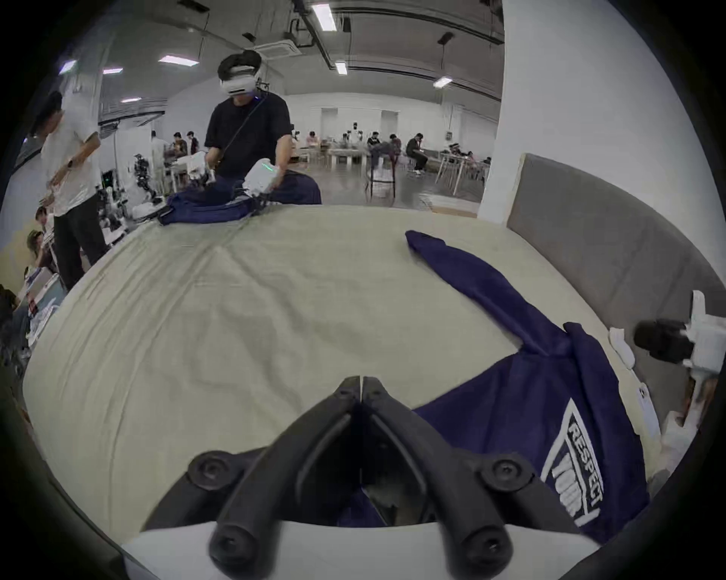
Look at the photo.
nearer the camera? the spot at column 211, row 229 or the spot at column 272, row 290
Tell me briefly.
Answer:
It's the spot at column 272, row 290.
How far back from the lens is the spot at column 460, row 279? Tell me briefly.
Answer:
That's 16.6 inches.
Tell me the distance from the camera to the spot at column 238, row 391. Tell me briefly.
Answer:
Approximately 8.7 inches.
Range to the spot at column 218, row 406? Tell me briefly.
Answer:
7.9 inches or so.
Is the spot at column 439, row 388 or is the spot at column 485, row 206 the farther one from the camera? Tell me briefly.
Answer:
That's the spot at column 485, row 206.
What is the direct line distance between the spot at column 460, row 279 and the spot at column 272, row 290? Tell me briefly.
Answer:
I'd say 14.8 inches.
